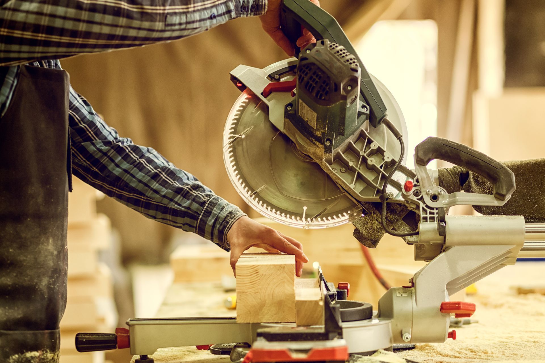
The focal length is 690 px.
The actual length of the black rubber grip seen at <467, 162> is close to 14.9 cm.
